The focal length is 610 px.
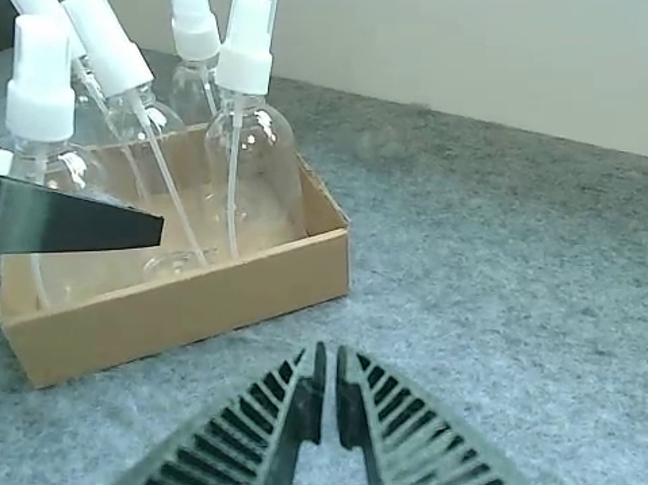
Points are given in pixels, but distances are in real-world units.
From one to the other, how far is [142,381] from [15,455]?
5.4 centimetres

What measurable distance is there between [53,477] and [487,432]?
168mm

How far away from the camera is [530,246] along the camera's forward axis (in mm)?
334

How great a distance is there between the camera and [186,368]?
0.28m

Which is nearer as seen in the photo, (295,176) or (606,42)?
(295,176)

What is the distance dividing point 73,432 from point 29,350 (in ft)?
0.13

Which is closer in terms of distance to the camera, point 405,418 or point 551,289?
point 405,418

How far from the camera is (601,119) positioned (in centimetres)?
41.1

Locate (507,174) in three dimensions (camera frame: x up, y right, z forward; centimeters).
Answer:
(4.5, 12.2, 39.8)

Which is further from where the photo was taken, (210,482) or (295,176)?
(295,176)

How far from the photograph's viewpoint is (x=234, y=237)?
0.988 ft

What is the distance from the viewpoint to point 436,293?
1.012 ft

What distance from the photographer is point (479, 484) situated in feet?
0.29

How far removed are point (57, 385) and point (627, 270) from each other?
11.09 inches

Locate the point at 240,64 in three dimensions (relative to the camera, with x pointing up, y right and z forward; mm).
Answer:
(75, -35, 260)

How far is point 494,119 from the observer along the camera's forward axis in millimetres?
458

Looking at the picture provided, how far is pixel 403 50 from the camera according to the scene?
0.47 m
